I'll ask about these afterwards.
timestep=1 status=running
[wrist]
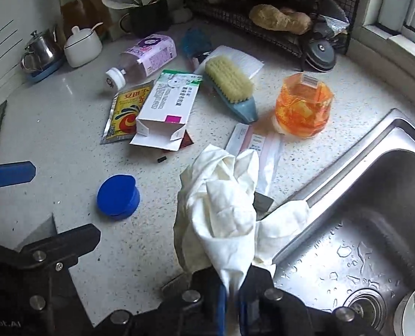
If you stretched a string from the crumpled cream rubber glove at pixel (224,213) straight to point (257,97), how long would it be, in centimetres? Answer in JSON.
{"estimate_cm": 23.5}
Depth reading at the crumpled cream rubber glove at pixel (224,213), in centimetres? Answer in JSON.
{"estimate_cm": 9.2}
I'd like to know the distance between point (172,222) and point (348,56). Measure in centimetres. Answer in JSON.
{"estimate_cm": 42.7}
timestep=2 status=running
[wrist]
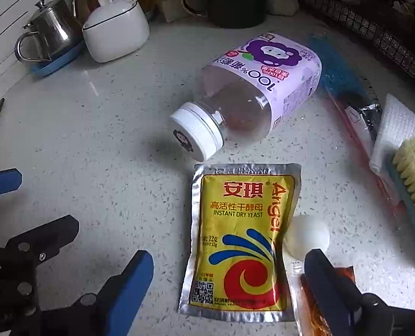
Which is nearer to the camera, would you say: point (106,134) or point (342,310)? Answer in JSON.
{"estimate": "point (342,310)"}
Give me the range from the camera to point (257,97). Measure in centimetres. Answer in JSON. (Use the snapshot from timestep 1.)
{"estimate_cm": 29.0}
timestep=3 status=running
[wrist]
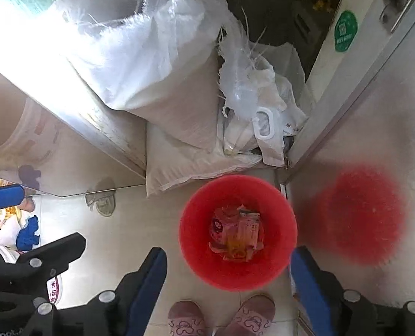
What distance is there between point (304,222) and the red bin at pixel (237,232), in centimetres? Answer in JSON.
{"estimate_cm": 19.2}
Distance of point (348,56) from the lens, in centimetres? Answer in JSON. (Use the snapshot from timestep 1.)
{"estimate_cm": 34.5}
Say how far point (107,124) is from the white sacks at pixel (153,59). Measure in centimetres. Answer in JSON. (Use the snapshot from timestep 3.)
{"estimate_cm": 16.6}
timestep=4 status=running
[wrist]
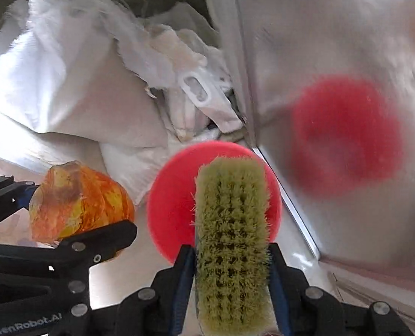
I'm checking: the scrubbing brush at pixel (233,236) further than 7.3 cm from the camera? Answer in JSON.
{"estimate": true}
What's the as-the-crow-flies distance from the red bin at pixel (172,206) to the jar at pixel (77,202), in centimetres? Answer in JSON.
{"estimate_cm": 28.9}
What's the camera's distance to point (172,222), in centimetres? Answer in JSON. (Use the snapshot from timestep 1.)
{"estimate_cm": 20.9}
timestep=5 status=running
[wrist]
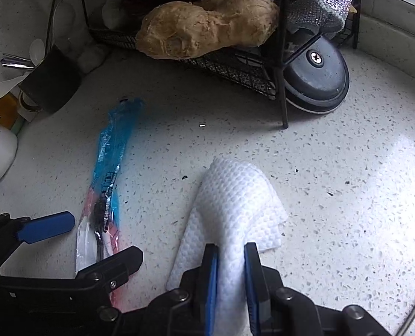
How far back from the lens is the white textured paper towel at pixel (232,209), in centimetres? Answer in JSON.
{"estimate_cm": 11.6}
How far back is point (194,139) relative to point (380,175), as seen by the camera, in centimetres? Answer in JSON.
{"estimate_cm": 6.0}
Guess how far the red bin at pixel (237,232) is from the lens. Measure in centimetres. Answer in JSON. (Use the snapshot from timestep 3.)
{"estimate_cm": 56.3}
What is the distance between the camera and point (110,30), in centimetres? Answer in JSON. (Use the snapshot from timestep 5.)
{"estimate_cm": 25.3}
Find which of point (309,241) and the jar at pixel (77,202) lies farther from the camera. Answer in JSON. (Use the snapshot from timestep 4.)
{"estimate": "point (309,241)"}
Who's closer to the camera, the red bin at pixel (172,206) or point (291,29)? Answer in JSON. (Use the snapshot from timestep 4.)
{"estimate": "point (291,29)"}
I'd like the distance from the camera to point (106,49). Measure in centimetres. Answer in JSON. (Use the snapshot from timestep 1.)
{"estimate_cm": 45.3}
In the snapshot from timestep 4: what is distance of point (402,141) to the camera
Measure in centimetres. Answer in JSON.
{"estimate_cm": 8.8}
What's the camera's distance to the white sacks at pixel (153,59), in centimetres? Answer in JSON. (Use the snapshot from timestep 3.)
{"estimate_cm": 24.0}
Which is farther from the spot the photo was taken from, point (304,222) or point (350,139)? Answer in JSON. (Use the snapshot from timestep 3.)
{"estimate": "point (304,222)"}
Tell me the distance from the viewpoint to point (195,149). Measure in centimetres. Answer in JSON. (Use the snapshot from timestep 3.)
{"estimate_cm": 52.4}
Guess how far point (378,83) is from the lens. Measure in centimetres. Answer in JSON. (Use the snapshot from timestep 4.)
{"estimate_cm": 8.6}
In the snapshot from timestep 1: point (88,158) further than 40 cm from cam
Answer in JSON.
{"estimate": false}
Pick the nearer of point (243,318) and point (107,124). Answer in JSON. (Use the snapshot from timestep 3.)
{"estimate": "point (107,124)"}
